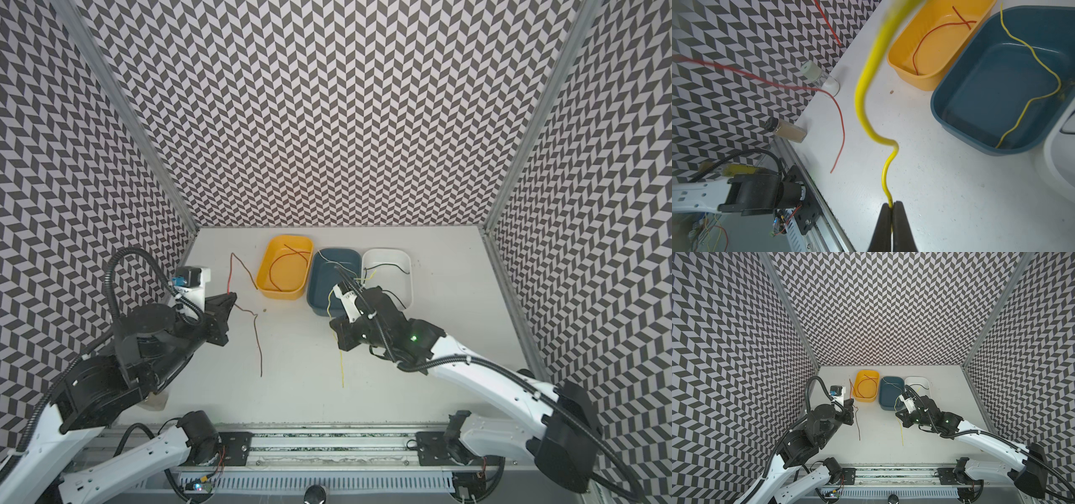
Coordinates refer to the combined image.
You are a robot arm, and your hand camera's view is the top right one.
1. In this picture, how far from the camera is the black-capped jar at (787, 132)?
roughly 17.5 in
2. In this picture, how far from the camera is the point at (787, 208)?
roughly 13.7 in
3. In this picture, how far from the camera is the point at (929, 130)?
roughly 12.5 in
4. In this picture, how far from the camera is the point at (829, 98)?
roughly 20.9 in
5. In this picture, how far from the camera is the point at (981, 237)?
roughly 8.5 in
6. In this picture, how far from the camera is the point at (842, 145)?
roughly 15.8 in
